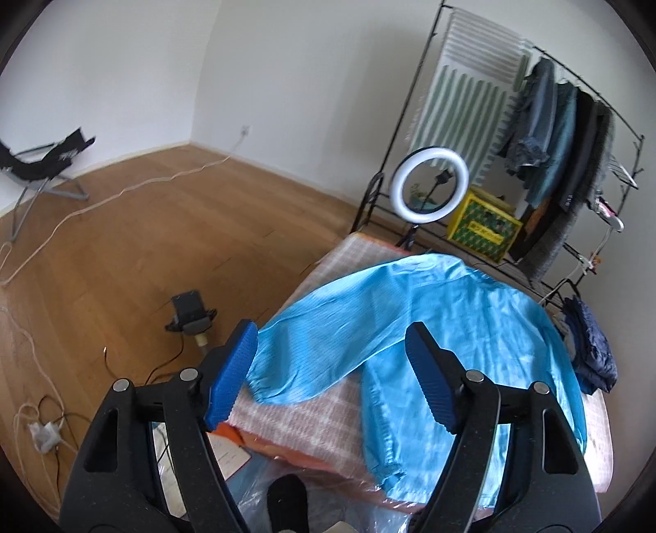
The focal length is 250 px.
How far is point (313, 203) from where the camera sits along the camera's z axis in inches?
63.46

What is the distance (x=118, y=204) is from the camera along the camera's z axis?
1024 mm

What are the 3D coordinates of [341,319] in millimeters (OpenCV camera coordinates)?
(25, 114, 488)

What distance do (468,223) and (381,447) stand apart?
3.640 ft

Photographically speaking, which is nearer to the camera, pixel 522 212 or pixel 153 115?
pixel 522 212

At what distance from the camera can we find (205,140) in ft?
6.675

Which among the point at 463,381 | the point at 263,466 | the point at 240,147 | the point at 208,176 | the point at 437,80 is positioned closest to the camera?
the point at 463,381

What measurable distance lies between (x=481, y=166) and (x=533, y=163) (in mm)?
312

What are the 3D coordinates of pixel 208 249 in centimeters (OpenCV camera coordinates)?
(-50.5, -4.9, 98.3)

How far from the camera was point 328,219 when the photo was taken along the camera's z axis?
149.4cm

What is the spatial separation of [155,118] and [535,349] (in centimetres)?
284.9

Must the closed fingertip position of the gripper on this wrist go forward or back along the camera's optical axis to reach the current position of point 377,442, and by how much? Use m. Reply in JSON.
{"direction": "forward", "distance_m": 0.143}

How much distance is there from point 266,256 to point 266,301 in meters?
0.260

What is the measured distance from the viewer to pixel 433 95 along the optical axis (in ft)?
3.091

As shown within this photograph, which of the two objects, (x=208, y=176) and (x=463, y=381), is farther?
(x=208, y=176)

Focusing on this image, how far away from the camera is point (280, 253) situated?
3.633ft

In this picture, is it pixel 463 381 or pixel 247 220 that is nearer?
pixel 463 381

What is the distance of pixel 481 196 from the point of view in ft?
3.534

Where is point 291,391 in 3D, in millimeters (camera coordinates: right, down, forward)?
(-53, 186, 325)

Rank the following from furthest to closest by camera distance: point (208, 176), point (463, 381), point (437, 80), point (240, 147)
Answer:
point (240, 147), point (208, 176), point (437, 80), point (463, 381)

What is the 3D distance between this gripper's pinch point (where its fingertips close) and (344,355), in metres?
0.309

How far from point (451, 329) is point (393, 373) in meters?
0.211

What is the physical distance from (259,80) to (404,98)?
1145 mm

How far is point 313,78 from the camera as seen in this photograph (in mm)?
1453

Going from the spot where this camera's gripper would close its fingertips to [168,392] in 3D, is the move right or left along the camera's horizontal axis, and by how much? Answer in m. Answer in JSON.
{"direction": "left", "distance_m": 0.050}

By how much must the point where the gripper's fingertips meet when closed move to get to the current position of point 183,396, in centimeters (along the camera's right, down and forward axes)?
(-4.4, 0.6, -7.1)

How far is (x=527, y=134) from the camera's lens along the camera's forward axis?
2.169ft
